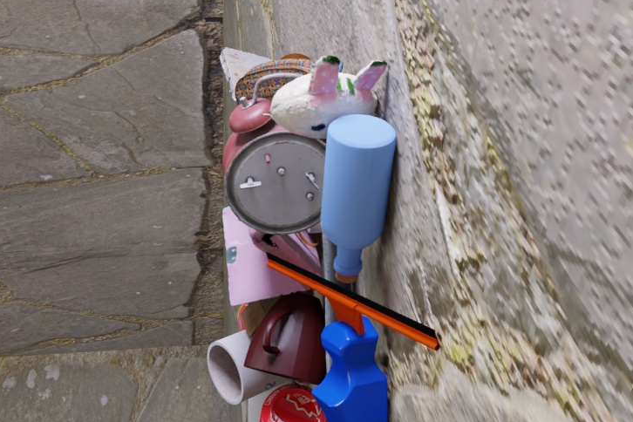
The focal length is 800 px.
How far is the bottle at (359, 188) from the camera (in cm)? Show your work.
Endpoints: (363, 115), (349, 281)
True size ≈ 12.2 cm
Apparent size = √((363 - 349)² + (281 - 115)²) = 167 px
Distance from the camera = focal length × true size / apparent size = 800 × 12.2 / 167 = 58.4 cm
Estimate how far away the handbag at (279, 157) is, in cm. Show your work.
Endpoints: (289, 56), (277, 235)
True size ≈ 18.2 cm
Apparent size = √((289 - 277)² + (235 - 56)²) = 179 px
Distance from the camera = focal length × true size / apparent size = 800 × 18.2 / 179 = 81.3 cm
